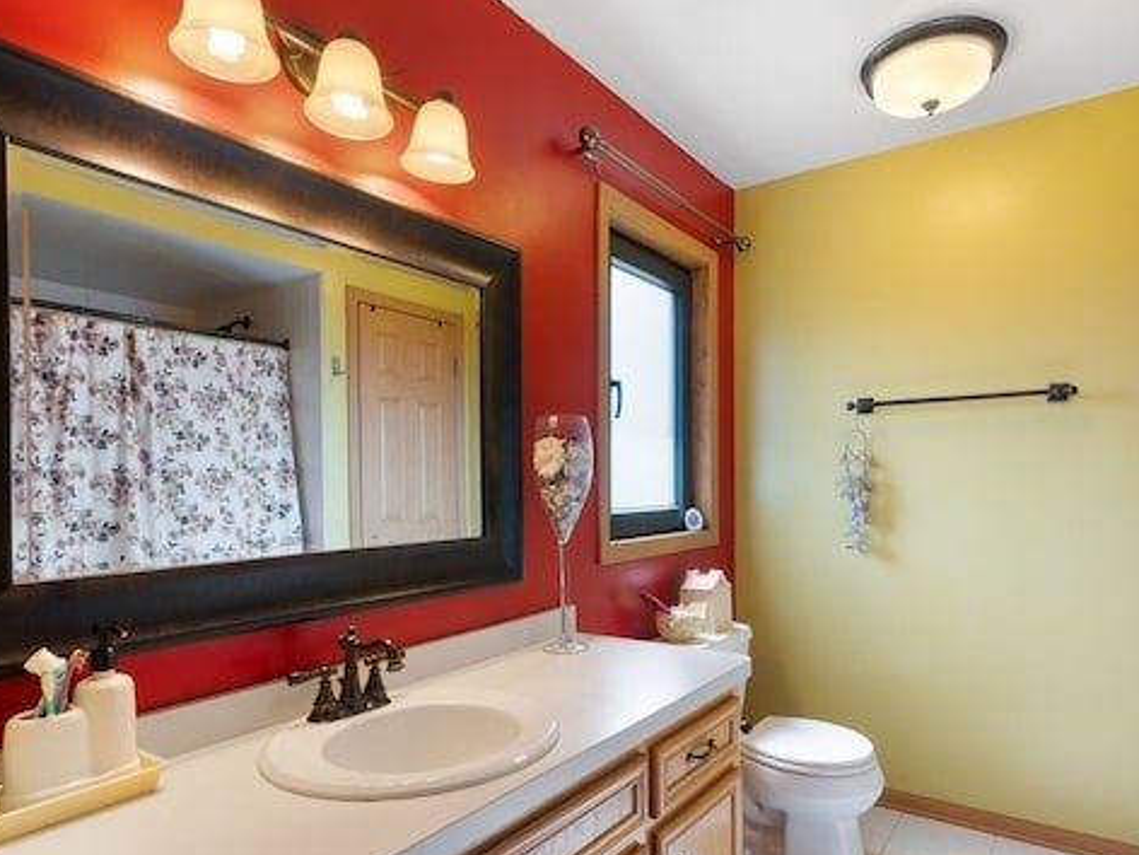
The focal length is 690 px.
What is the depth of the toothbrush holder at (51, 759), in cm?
81.6
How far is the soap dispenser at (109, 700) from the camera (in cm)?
88.5
